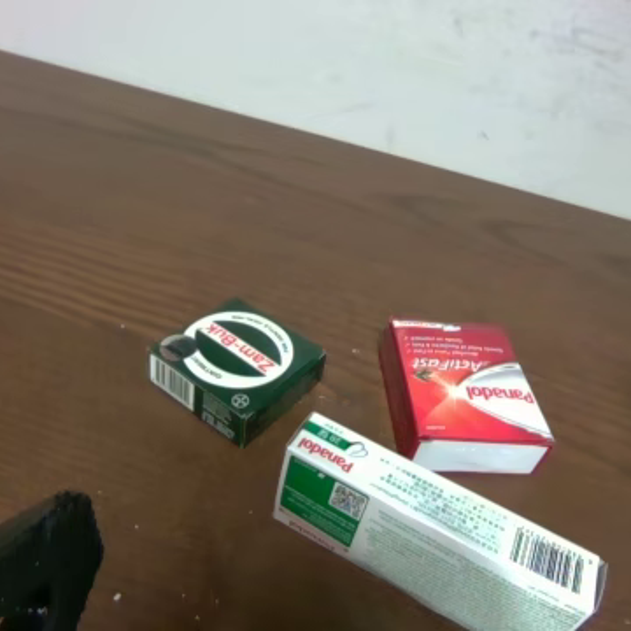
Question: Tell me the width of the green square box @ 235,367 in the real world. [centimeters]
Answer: 6.5 centimeters

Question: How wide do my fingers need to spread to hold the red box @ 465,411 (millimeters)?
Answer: 77 millimeters

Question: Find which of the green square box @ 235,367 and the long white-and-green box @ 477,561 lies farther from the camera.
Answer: The green square box

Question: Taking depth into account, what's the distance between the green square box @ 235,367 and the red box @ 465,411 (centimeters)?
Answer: 11.5 centimeters

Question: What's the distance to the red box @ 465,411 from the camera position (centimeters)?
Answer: 28.2 centimeters

